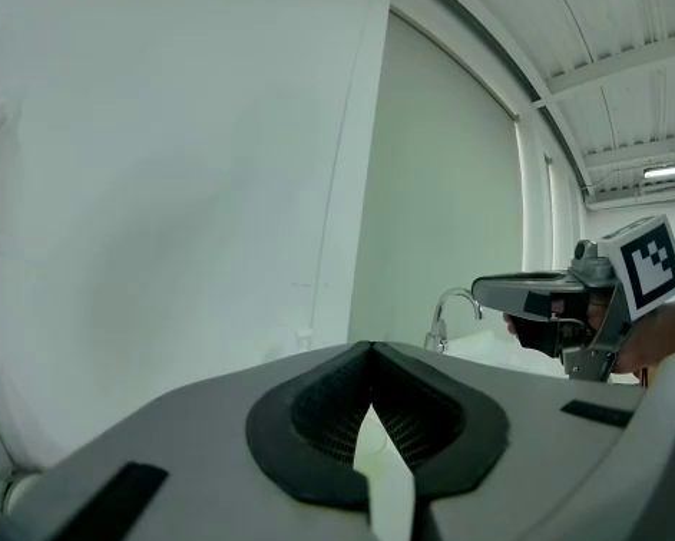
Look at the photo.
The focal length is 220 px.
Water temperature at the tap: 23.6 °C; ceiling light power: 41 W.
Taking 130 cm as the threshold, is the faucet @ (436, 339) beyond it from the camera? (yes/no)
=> No
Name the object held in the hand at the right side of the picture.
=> It is a hand-held gripper device with a marker on it.
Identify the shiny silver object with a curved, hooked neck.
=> A chrome faucet
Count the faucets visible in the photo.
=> There is one faucet.
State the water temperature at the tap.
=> 23.6 °C
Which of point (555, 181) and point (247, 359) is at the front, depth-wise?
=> Point (247, 359)
